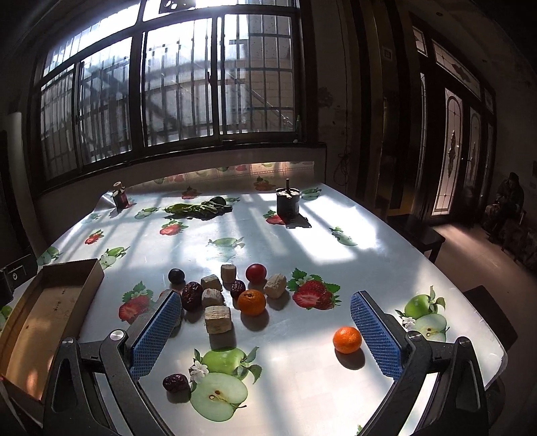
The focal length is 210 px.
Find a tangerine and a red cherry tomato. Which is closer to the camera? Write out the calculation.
Tangerine: at (347, 338), depth ≈ 18.0 cm
Red cherry tomato: at (256, 273), depth ≈ 29.3 cm
Depths: 18.0 < 29.3
Closer: tangerine
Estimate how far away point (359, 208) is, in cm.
44.4
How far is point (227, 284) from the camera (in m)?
0.301
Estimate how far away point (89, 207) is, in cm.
121.1
